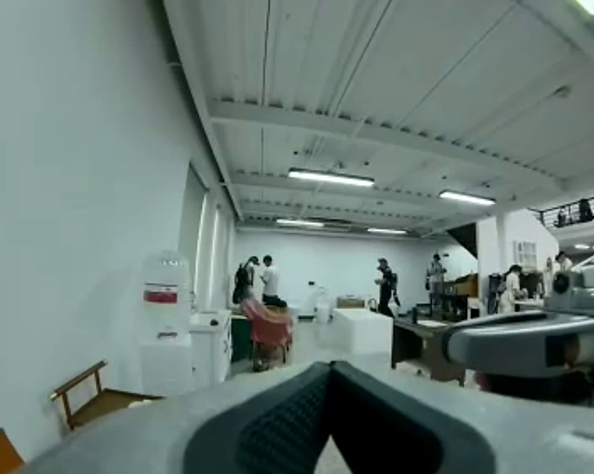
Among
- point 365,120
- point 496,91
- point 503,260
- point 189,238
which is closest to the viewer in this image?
point 496,91

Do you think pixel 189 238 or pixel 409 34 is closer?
pixel 409 34

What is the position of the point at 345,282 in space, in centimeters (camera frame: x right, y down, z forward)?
(99.1, 95.3, 517.5)

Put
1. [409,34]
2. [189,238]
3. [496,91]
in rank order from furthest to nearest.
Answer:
[189,238], [496,91], [409,34]

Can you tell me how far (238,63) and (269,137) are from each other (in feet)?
3.777

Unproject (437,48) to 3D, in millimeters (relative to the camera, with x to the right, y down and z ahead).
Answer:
(960, -1360, 1402)

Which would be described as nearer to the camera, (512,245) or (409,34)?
(409,34)

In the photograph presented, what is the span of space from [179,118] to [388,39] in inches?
69.39

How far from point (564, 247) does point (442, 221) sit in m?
4.081

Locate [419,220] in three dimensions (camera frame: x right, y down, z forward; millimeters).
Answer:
(2521, -361, 4891)

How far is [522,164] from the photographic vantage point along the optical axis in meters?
2.723

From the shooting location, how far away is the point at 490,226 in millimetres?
4562

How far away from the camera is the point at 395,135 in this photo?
2.479m

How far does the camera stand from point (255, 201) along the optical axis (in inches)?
195.01

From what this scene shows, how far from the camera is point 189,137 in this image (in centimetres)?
235.5

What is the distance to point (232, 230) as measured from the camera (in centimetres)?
504.2

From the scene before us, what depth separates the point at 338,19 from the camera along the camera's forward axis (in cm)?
134.3

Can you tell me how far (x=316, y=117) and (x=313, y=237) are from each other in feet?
10.250

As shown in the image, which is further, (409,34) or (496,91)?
(496,91)

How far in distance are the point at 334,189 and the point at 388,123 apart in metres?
1.751

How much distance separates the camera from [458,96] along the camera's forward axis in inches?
72.27

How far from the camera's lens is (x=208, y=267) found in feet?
12.752

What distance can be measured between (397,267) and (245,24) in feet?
16.392
